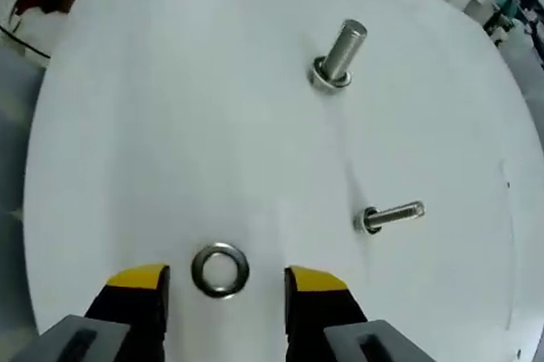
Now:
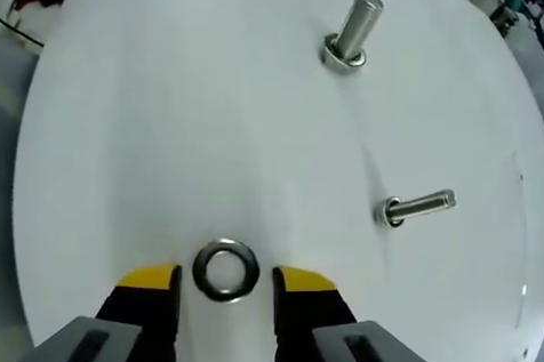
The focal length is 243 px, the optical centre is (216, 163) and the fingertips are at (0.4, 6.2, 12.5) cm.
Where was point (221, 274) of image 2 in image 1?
[216, 274]
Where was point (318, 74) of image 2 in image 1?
[305, 94]
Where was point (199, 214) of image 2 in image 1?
[196, 221]
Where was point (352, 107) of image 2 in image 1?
[337, 124]
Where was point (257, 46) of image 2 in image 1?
[251, 66]
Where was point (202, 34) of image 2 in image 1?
[201, 55]
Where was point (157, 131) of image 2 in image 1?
[158, 146]
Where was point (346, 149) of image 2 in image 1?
[330, 163]
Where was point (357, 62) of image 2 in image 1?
[343, 82]
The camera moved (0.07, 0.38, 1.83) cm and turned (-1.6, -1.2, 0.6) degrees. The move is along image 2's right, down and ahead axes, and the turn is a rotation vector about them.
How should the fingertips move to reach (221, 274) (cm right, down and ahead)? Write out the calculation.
Match in image 1: (216, 274)
Lens distortion: small
With the camera's turn undone = (216, 274) rotated by (1.6, 1.2, -0.6) degrees = (222, 266)
Shift in y = 266 - 274 = -8 px, too small to triangulate
Estimated depth ≈ 12.0 cm
Right of the camera ≈ 0.3 cm
Down from the camera ≈ 5.9 cm
From the fingertips = (right, down, depth) - fingertips = (0.3, 5.9, 12.0) - (0.4, 6.2, 12.5) = (-0.1, -0.3, -0.5) cm
Between the fingers? yes
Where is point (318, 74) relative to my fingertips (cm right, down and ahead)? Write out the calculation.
Match in image 1: (305, 94)
Lens distortion: too large to triangulate
Estimated depth ≈ 15.9 cm
Right of the camera ≈ 7.5 cm
Down from the camera ≈ -6.5 cm
From the fingertips = (right, down, depth) - fingertips = (7.5, -6.5, 15.9) - (0.4, 6.2, 12.5) = (7.1, -12.7, 3.4) cm
Between the fingers? no
